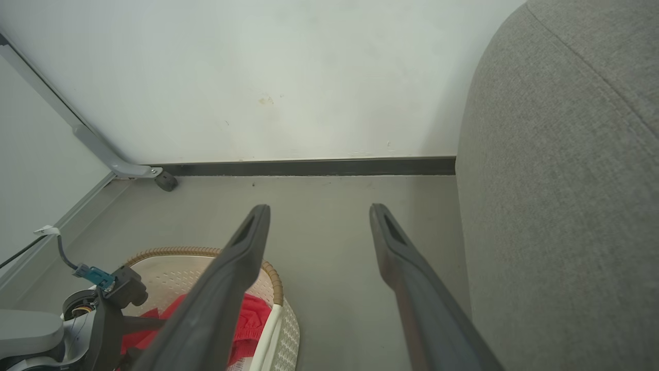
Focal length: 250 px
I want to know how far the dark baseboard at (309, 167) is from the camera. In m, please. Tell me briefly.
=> Approximately 0.624m.
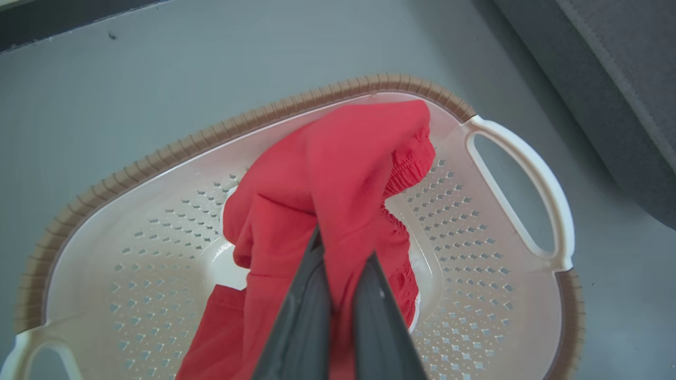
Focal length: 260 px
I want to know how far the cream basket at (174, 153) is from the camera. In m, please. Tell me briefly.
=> Approximately 0.163m.
